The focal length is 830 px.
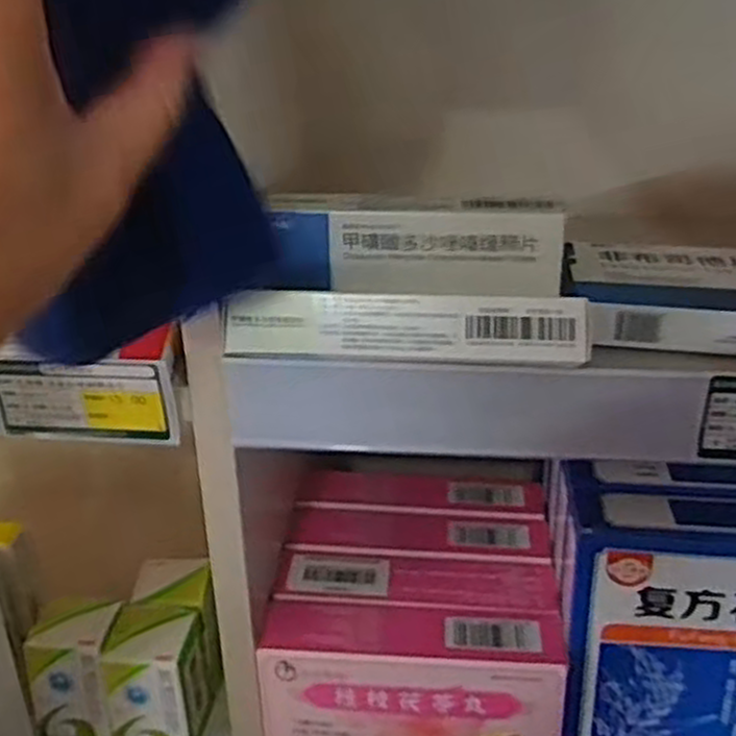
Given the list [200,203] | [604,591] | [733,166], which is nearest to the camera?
[200,203]

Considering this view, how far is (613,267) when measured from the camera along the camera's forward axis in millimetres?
369

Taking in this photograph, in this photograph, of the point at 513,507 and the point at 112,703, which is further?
the point at 513,507

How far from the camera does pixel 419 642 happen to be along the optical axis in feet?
1.327

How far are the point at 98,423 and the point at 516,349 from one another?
0.173 m

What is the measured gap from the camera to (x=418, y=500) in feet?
1.650

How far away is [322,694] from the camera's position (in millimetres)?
412

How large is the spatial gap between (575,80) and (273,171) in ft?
0.591

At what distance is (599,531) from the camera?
0.370 metres

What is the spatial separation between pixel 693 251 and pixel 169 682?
323mm

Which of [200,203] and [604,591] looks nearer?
[200,203]

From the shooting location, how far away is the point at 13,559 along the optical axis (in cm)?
49.5

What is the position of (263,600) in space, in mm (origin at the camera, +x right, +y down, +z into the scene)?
(-51, 111, 425)

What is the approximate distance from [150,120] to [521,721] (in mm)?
324

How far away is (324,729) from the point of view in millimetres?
424

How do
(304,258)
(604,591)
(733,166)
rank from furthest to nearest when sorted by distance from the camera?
(733,166) > (604,591) > (304,258)

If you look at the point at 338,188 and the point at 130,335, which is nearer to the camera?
the point at 130,335

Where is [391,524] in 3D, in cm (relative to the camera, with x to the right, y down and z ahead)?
(1.3, 8.5, 47.9)

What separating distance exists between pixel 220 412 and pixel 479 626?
169 millimetres

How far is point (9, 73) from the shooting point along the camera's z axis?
17.6 centimetres

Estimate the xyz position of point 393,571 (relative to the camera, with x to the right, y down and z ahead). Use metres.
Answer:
(0.013, 0.102, 0.445)

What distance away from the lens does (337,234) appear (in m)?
0.336

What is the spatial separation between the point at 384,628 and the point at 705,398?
0.621 ft
